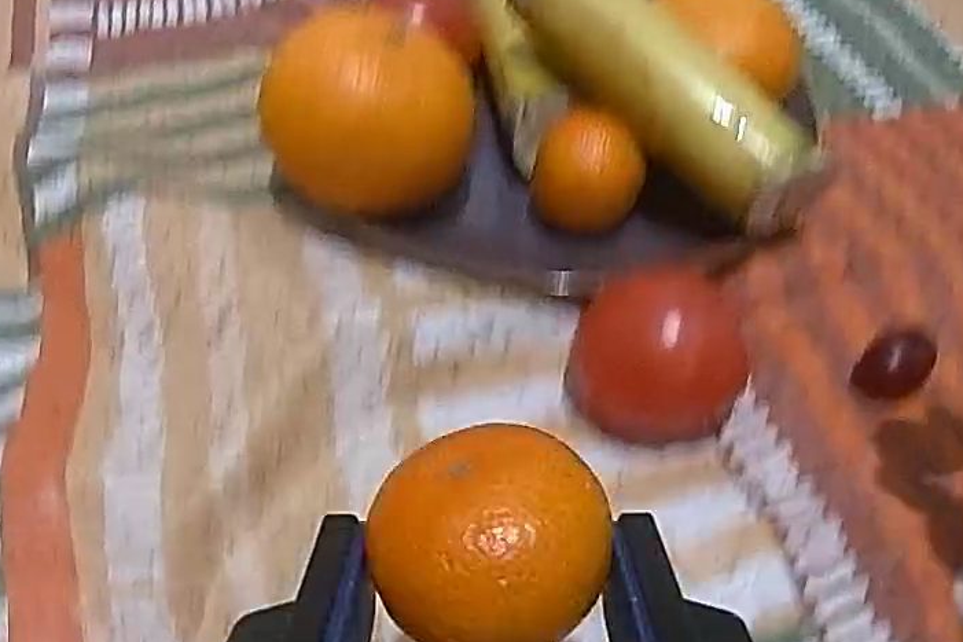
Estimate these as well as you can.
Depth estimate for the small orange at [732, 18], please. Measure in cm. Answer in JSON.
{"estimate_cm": 26.9}
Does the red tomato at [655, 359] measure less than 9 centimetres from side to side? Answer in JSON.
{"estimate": true}
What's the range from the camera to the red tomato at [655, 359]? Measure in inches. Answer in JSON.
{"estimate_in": 8.0}
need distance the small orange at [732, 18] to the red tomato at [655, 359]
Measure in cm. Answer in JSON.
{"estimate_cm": 13.7}
